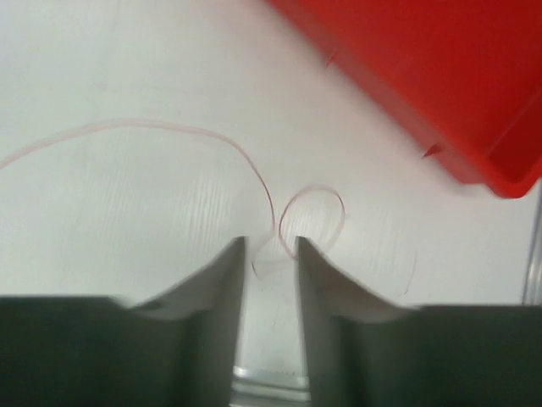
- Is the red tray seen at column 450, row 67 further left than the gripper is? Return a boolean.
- false
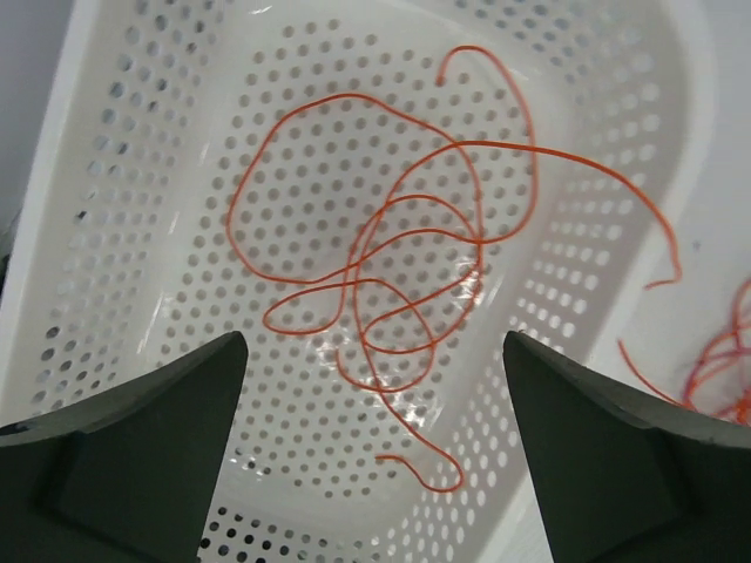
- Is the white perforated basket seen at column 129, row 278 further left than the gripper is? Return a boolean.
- true
